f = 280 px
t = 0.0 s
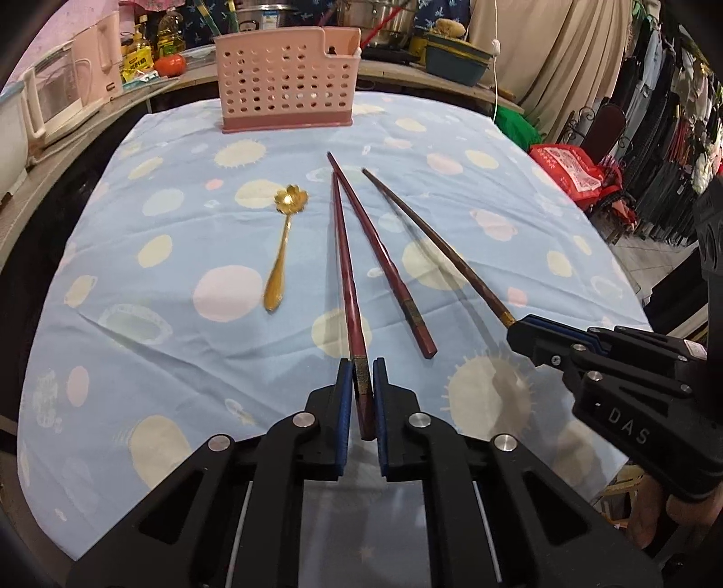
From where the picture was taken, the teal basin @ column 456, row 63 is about 0.580 metres away.
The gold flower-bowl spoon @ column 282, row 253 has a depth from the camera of 0.192 metres.
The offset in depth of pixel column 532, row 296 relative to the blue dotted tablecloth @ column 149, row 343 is 0.063 metres.
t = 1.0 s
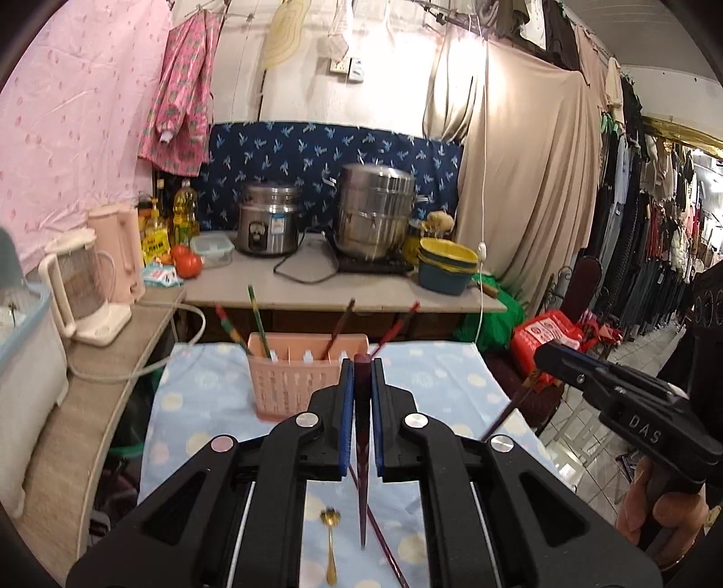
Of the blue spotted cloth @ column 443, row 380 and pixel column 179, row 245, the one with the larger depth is pixel column 179, row 245.
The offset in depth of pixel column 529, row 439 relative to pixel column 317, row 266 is -0.561 metres.
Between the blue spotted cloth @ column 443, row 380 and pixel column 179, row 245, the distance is 0.906 metres.
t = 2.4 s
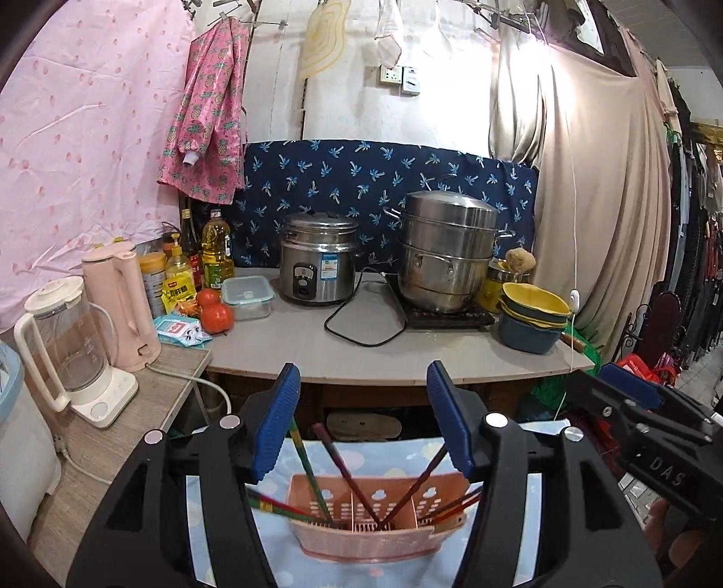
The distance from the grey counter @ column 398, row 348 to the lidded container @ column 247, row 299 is 0.413 metres.
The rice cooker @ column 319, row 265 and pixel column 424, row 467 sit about 0.578 metres from each other.
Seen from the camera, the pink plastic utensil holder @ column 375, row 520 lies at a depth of 0.244 metres.
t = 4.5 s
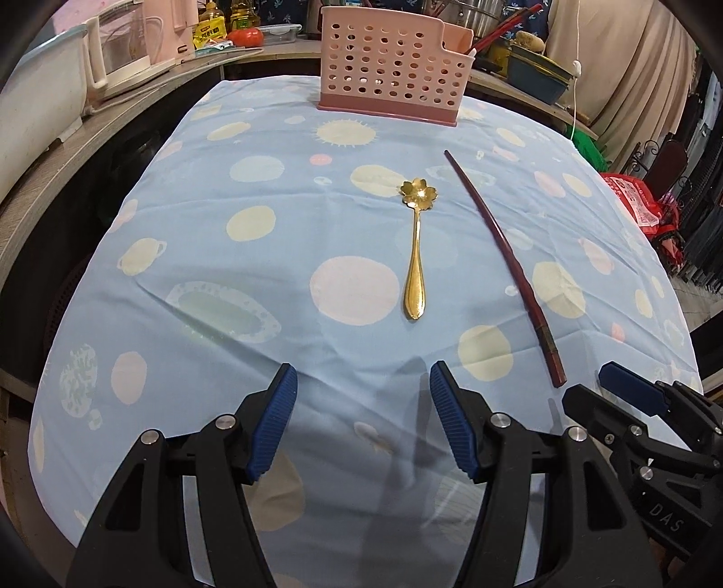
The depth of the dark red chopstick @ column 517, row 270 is 0.170 metres.
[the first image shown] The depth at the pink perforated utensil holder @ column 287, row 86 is 0.273 metres.
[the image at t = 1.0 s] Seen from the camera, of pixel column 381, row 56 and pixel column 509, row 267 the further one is pixel column 509, row 267.
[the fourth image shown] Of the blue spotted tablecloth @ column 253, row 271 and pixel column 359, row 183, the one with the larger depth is pixel column 359, row 183.
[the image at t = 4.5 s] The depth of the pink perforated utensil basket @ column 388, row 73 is 0.251 metres.
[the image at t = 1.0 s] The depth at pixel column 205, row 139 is 0.880 metres.
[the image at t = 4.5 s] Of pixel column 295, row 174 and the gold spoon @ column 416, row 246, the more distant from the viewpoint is pixel column 295, row 174.
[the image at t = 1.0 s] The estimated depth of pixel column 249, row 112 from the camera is 1.010 metres.
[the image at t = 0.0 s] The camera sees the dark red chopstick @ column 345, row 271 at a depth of 0.183 metres.
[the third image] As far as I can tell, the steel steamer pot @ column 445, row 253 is 0.694 metres from the camera.
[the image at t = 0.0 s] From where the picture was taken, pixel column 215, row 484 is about 0.043 metres away.
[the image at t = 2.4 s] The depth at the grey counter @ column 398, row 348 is 0.672 metres.
